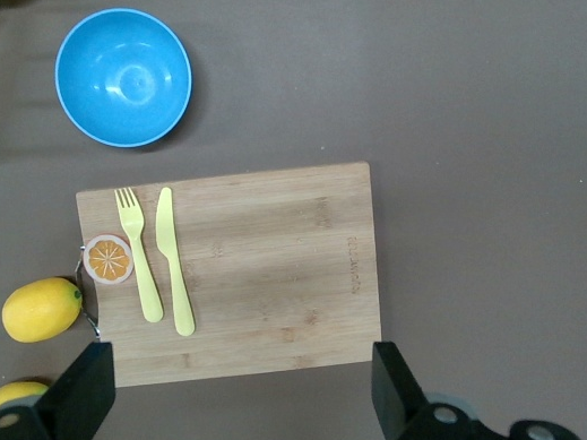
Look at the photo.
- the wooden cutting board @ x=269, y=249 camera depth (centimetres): 49.8
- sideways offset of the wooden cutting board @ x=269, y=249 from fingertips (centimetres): right 0.8
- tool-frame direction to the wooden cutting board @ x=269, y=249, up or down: down
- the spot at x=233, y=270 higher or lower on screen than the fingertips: higher
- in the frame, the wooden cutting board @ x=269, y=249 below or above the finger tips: above
